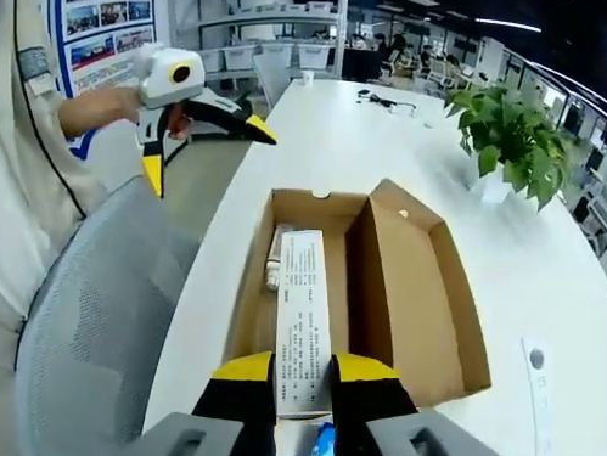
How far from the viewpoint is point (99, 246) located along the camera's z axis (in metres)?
0.254

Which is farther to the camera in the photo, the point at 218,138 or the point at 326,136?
the point at 218,138

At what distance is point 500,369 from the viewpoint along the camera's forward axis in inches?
10.11

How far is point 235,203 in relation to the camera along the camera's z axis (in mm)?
504

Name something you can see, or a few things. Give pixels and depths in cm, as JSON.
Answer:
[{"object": "long white carton", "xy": [302, 320], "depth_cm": 12.8}]

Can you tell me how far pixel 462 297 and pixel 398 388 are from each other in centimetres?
32.1

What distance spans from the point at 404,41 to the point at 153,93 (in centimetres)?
640.8

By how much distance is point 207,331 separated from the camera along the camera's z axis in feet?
1.020

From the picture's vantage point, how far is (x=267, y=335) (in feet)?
1.017

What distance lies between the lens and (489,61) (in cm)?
376.4

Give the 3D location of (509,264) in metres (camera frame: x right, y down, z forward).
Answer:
(0.430, 0.069, 0.405)

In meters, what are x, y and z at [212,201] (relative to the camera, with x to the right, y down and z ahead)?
(-0.644, -0.195, 1.732)

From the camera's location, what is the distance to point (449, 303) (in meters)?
0.332

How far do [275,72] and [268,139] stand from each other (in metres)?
1.232

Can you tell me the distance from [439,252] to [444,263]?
26mm

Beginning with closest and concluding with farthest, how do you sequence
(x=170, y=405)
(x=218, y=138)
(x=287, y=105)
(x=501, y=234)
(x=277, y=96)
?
(x=170, y=405), (x=501, y=234), (x=287, y=105), (x=277, y=96), (x=218, y=138)

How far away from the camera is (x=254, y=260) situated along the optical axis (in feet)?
0.996

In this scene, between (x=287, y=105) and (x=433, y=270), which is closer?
(x=433, y=270)
